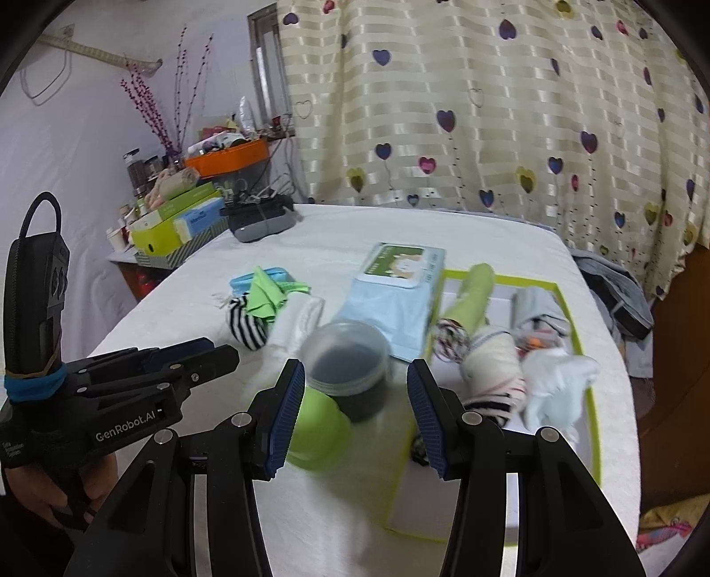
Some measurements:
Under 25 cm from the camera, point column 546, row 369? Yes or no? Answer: Yes.
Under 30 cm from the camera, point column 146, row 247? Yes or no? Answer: No.
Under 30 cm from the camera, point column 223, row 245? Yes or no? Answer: No.
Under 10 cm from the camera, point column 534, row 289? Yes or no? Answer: No.
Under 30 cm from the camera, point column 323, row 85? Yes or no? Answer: No.
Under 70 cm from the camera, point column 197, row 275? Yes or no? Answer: Yes.
